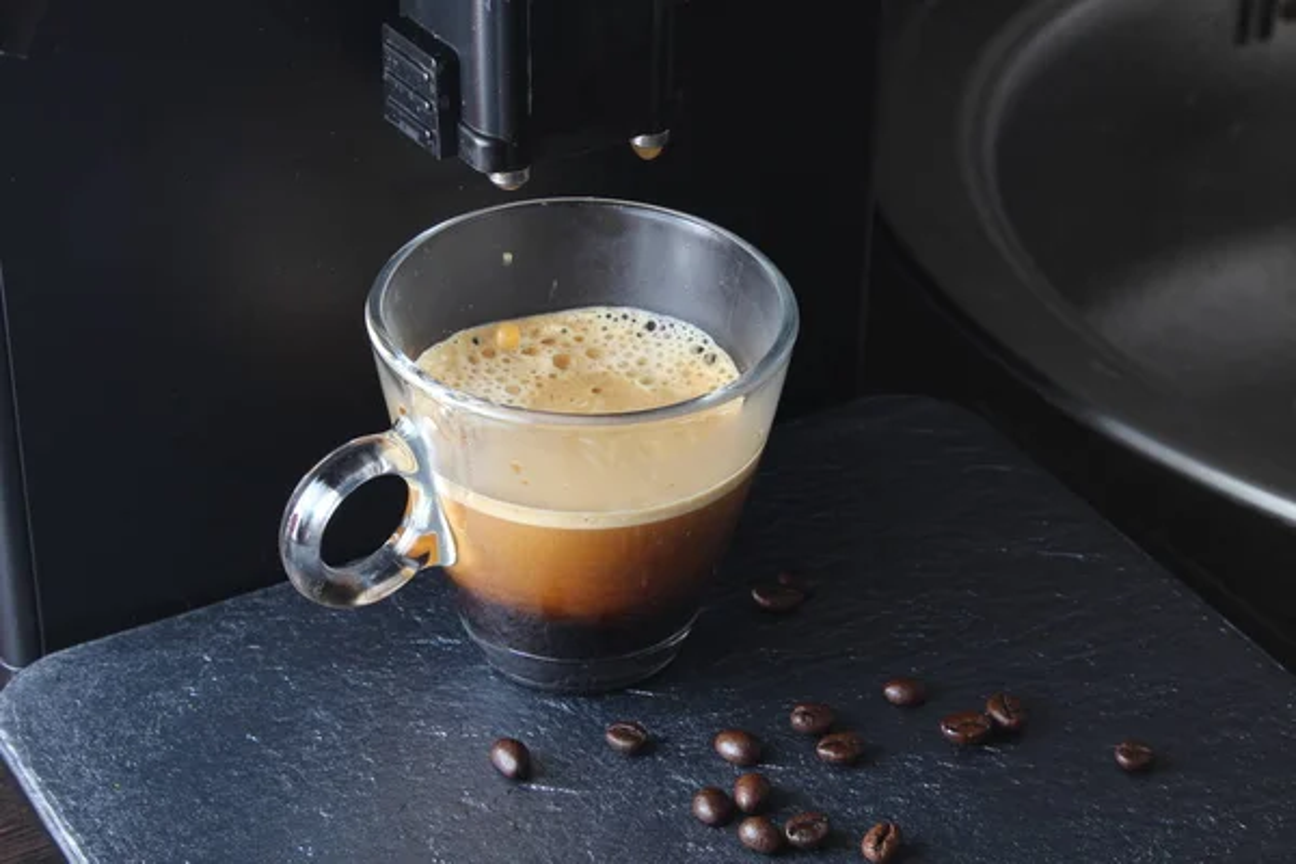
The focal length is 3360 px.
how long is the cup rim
Approximately 8.6 cm
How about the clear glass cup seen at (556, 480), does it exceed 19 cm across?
No
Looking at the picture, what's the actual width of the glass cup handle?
Approximately 3.1 cm
